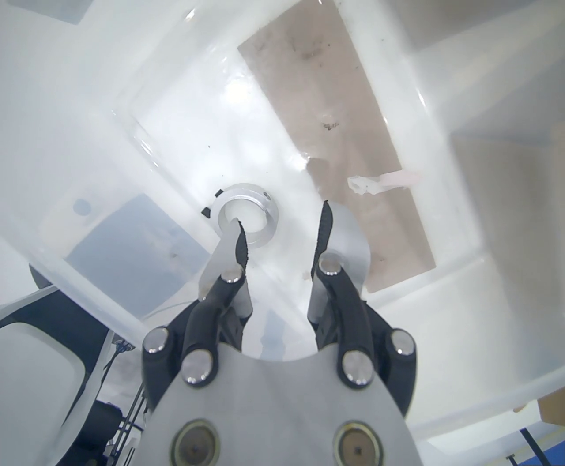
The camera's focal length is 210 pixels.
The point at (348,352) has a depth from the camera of 58mm.
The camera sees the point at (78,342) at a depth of 386mm.
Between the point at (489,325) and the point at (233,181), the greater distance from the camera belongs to the point at (489,325).
